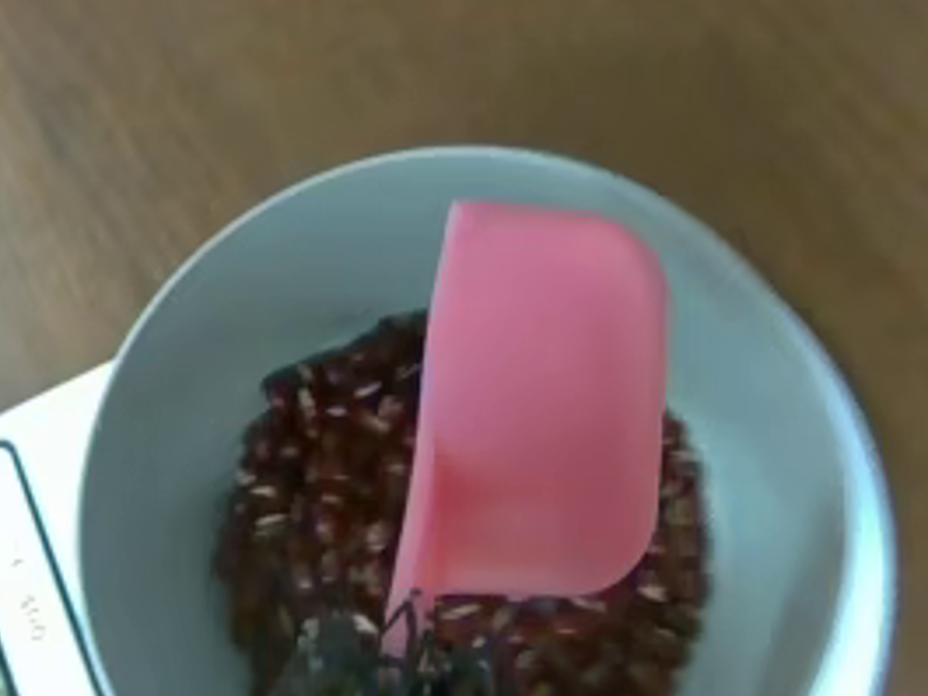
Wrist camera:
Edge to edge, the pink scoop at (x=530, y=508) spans 23mm.
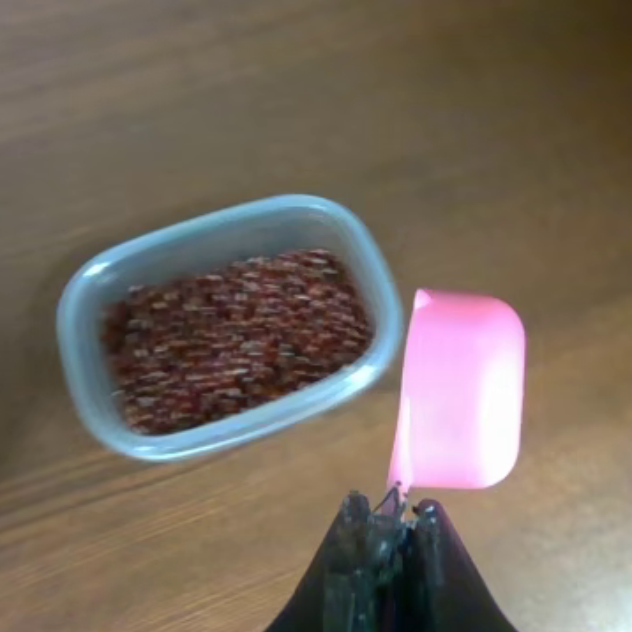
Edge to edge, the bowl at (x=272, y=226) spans 163mm.
